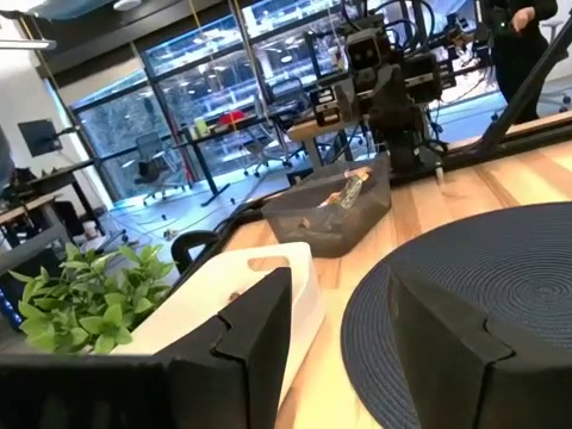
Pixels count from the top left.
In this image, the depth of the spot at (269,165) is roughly 466 cm.
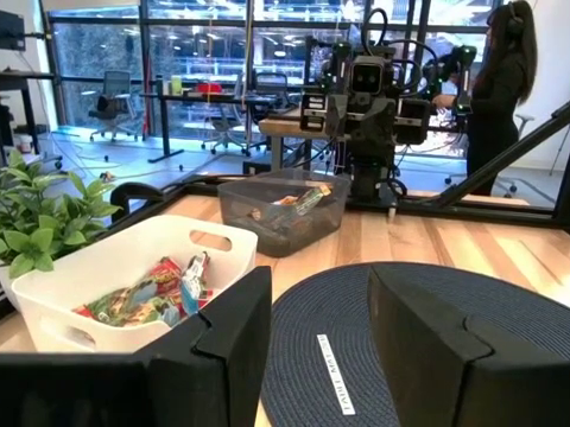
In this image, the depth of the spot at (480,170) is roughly 71 cm.
